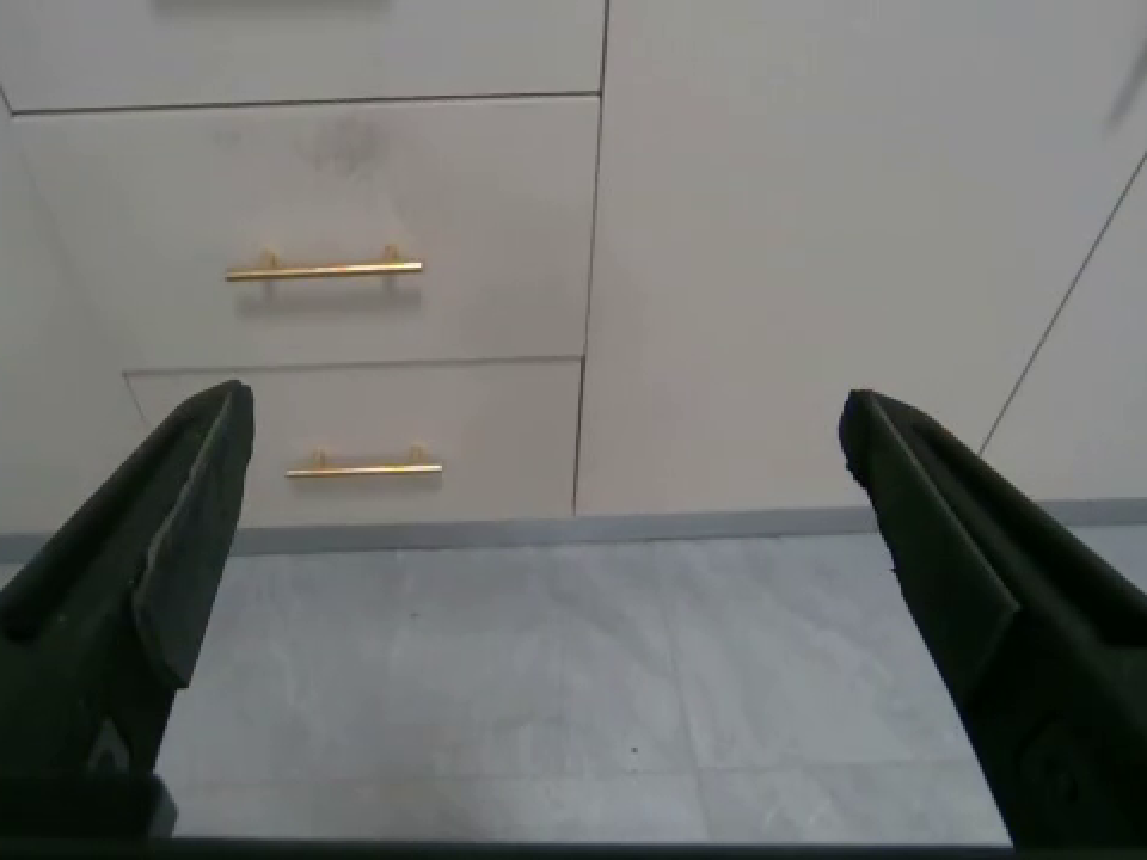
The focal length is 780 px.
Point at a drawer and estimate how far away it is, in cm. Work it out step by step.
Pixel: (189, 192)
Edge pixels: (65, 244), (590, 225)
Size in pixels = √((590 - 65)² + (244 - 225)²) = 525 px
True size ≈ 40.7 cm
Depth = focal length × true size / size in pixels = 780 × 40.7 / 525 = 60.5 cm
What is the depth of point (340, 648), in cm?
85.9
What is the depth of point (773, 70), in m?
0.534
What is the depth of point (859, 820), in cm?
71.1
